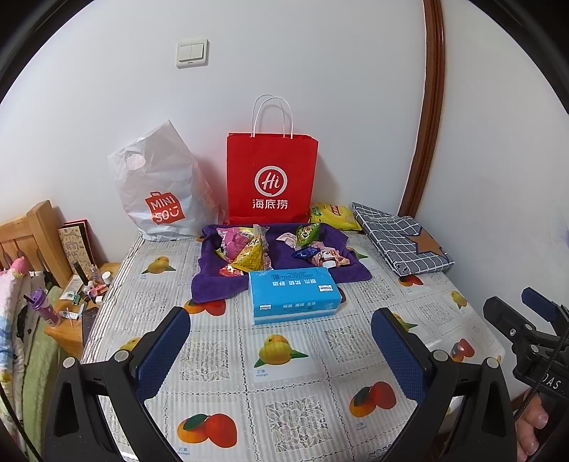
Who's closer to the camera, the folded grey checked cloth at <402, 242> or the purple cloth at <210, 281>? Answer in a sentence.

Of the folded grey checked cloth at <402, 242> and the purple cloth at <210, 281>, the shallower in depth is the purple cloth.

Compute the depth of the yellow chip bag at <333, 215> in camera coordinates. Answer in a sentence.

From the look of it, the yellow chip bag at <333, 215> is 0.666 m from the camera.

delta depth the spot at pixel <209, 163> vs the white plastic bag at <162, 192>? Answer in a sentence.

The spot at pixel <209, 163> sits deeper in the scene than the white plastic bag at <162, 192>, by 0.131 m.

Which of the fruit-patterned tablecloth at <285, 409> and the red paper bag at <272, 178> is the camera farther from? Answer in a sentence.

Of the fruit-patterned tablecloth at <285, 409> and the red paper bag at <272, 178>, the one sitting further away is the red paper bag.

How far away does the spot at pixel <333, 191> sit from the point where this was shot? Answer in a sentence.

The spot at pixel <333, 191> has a depth from the camera of 0.721 m.

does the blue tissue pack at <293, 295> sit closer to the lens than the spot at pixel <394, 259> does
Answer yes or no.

Yes

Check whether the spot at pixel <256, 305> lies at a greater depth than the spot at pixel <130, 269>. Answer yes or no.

No

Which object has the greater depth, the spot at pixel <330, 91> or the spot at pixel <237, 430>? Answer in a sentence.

When the spot at pixel <330, 91> and the spot at pixel <237, 430> are compared by camera distance, the farther is the spot at pixel <330, 91>.

